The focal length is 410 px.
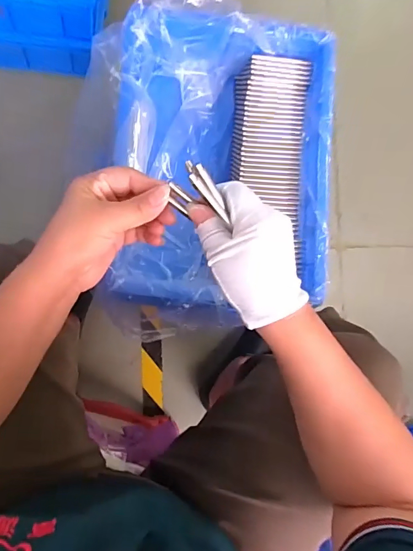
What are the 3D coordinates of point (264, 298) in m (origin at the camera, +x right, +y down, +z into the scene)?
(0.043, 0.018, 0.322)

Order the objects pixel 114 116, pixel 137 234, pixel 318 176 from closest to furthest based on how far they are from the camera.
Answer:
1. pixel 137 234
2. pixel 114 116
3. pixel 318 176

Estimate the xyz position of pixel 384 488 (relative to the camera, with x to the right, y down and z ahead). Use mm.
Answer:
(142, 174, 343)

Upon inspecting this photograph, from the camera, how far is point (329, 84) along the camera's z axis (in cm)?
62.6

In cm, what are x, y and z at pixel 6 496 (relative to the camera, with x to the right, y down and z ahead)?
(-18.7, 20.7, 34.9)

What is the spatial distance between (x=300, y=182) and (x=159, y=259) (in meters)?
0.24

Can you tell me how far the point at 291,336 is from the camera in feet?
1.09

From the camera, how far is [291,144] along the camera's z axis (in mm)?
656

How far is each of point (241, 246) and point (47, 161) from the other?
2.342 feet

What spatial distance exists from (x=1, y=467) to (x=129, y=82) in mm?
496

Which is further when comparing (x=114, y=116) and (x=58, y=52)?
(x=58, y=52)

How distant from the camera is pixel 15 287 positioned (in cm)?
30.7

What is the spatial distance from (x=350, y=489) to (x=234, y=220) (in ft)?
0.82

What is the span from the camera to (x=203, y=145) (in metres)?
0.69

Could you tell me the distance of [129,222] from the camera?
0.33 meters

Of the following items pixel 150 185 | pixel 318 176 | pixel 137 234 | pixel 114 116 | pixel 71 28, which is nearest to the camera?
pixel 150 185

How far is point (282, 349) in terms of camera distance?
33.2 cm

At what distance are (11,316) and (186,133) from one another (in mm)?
474

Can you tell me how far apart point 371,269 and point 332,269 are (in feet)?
0.25

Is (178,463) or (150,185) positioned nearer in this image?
(150,185)

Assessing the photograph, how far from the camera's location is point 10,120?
32.86 inches

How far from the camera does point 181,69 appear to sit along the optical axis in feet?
2.25

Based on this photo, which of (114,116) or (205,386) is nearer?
(114,116)
